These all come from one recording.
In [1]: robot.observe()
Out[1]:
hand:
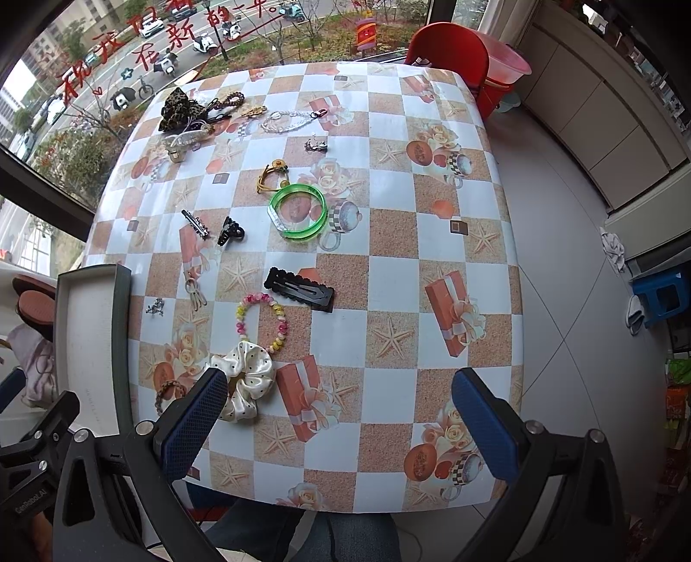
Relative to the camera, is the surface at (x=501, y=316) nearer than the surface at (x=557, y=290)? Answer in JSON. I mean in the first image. {"answer": true}
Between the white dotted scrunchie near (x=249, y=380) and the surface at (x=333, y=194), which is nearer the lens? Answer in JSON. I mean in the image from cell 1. {"answer": "white dotted scrunchie near (x=249, y=380)"}
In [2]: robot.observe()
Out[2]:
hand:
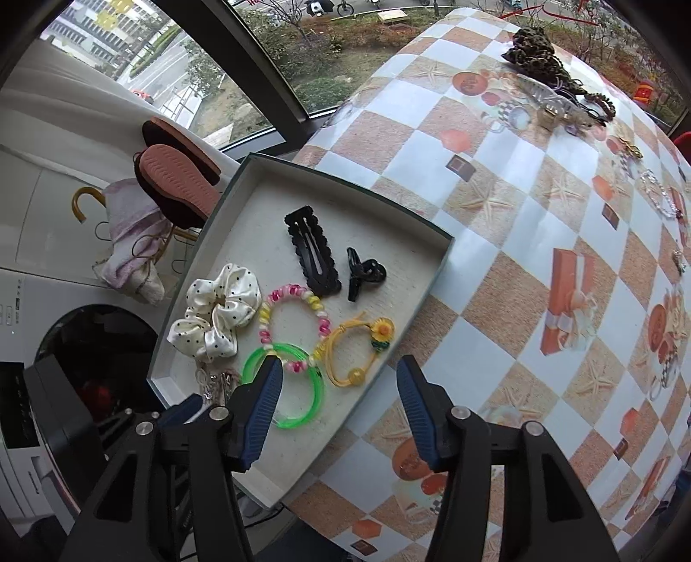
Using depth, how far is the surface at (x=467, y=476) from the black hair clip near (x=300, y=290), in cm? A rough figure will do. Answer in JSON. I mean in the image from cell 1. {"answer_cm": 33}
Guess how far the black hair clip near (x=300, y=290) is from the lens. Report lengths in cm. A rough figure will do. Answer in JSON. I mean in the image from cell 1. {"answer_cm": 31}
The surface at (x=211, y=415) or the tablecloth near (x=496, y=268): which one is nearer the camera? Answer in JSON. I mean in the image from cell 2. {"answer": "surface at (x=211, y=415)"}
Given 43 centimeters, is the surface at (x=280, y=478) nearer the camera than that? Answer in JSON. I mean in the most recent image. {"answer": true}
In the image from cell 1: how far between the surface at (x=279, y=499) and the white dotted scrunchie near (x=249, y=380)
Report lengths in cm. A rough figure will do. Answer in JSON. {"answer_cm": 17}
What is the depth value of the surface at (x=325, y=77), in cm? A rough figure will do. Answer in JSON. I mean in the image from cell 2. {"answer_cm": 110}
